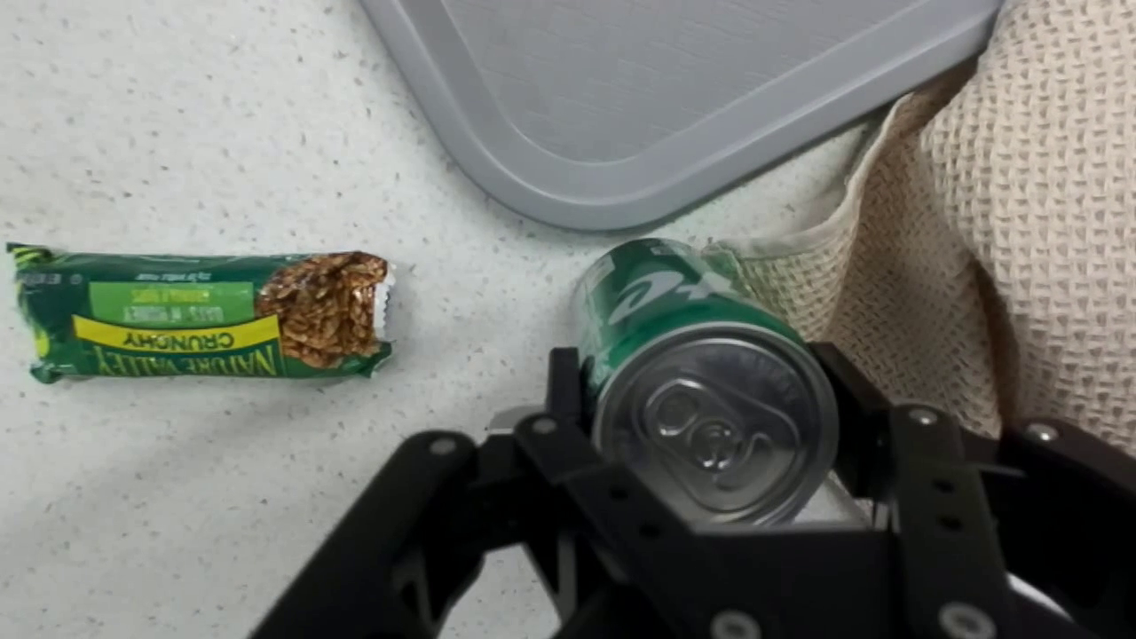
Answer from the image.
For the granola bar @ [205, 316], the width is 4cm.
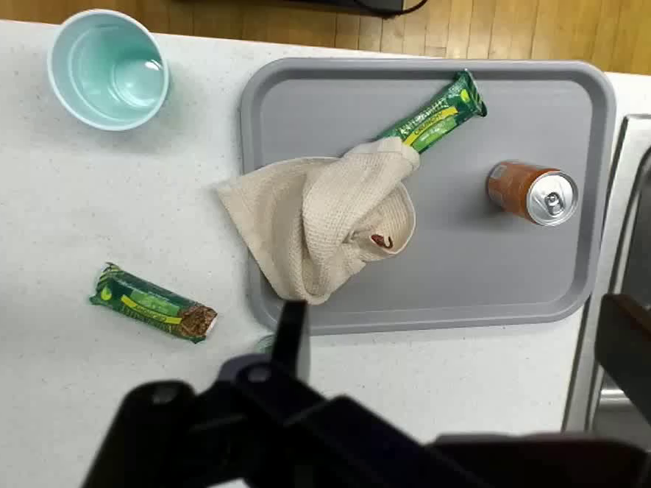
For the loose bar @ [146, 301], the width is 4cm.
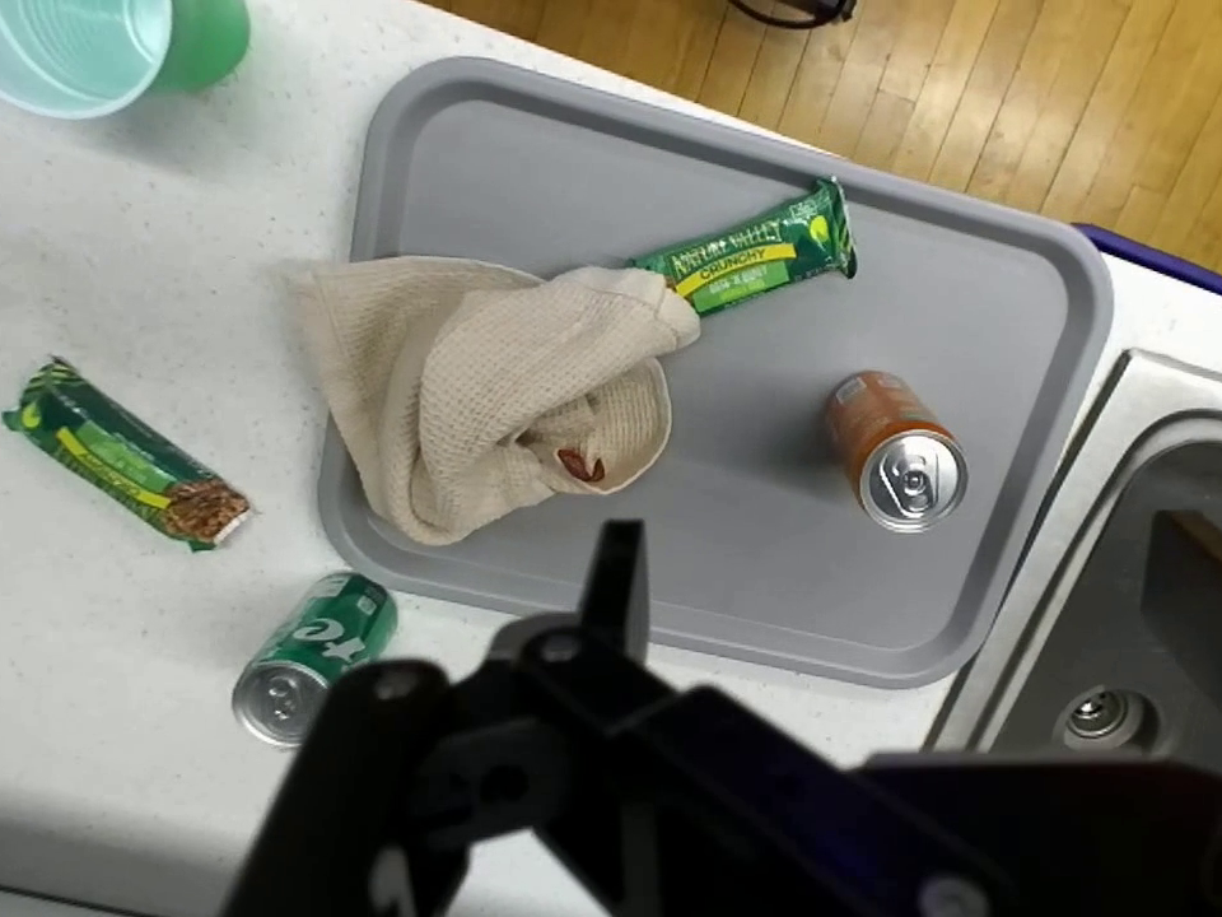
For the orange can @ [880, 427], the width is 5cm.
